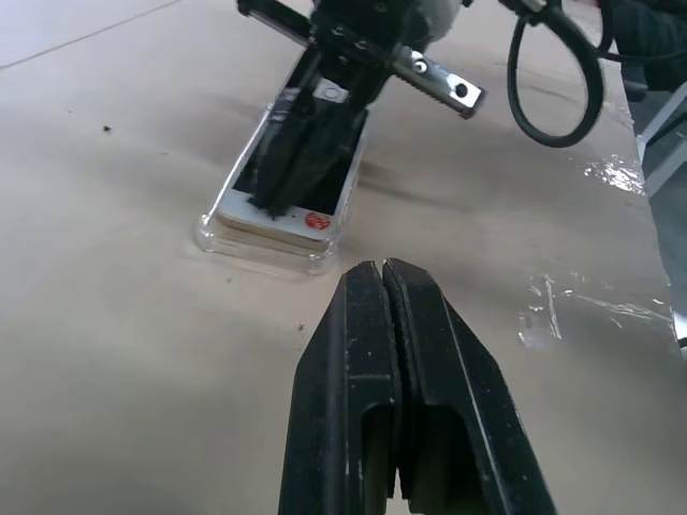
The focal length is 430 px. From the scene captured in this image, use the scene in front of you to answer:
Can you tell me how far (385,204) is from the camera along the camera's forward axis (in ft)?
0.722

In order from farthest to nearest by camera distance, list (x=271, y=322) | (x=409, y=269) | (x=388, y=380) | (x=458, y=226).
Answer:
(x=458, y=226) > (x=271, y=322) > (x=409, y=269) > (x=388, y=380)

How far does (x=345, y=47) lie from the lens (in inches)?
7.11

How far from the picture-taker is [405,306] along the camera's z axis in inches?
2.84

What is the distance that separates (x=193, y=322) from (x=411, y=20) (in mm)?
152

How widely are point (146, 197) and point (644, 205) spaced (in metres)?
0.291

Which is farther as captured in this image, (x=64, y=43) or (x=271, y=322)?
(x=64, y=43)

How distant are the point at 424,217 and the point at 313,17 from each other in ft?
0.346

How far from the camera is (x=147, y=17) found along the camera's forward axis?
326mm

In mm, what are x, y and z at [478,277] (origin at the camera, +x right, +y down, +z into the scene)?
(63, 8, 197)

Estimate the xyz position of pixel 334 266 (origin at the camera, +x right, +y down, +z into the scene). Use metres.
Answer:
(-0.004, 0.003, 0.187)

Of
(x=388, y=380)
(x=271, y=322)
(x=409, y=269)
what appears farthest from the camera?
(x=271, y=322)

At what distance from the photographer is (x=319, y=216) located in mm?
188

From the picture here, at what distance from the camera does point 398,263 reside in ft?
0.282

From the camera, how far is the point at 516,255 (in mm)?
210

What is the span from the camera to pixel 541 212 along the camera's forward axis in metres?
0.237

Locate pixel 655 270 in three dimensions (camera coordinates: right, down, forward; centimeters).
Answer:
(16.6, 0.6, 22.2)

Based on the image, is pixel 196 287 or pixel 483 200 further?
pixel 483 200

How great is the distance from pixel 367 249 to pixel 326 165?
4.3 cm

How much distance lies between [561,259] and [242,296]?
160 millimetres

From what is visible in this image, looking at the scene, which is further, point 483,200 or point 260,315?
point 483,200

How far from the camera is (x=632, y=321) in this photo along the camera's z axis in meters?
0.194

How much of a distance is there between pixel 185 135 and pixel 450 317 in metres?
0.207
